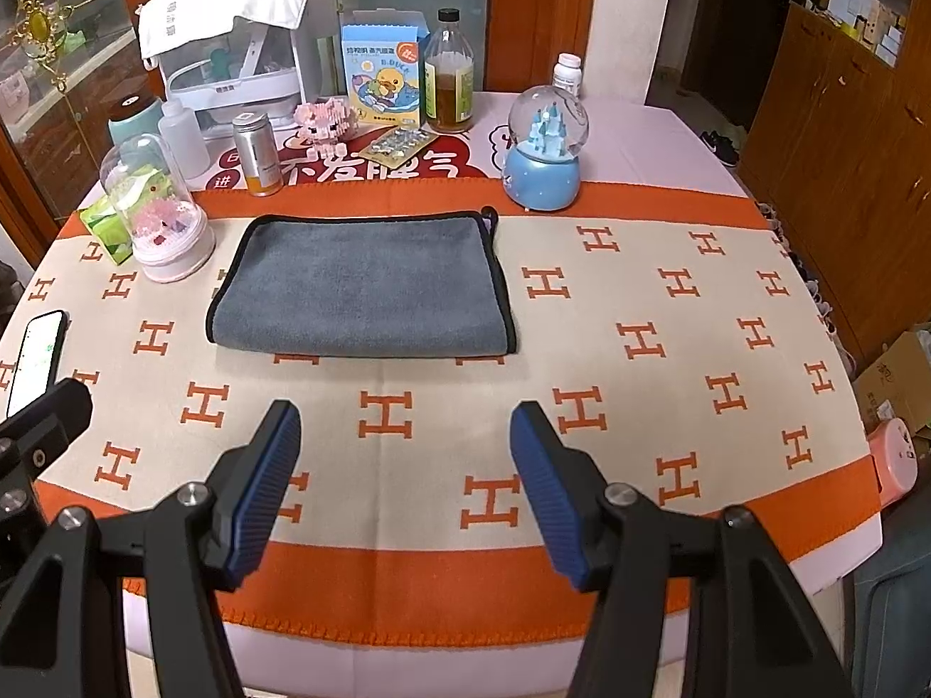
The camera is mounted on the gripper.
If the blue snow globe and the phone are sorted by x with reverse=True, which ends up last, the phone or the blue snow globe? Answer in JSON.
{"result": "the phone"}
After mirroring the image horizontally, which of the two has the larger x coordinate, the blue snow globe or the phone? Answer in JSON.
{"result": "the phone"}
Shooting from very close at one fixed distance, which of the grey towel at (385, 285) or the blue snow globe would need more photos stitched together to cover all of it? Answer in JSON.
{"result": "the grey towel"}
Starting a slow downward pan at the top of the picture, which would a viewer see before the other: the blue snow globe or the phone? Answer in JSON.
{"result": "the blue snow globe"}
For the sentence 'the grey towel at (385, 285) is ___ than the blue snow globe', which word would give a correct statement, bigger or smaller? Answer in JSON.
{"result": "bigger"}
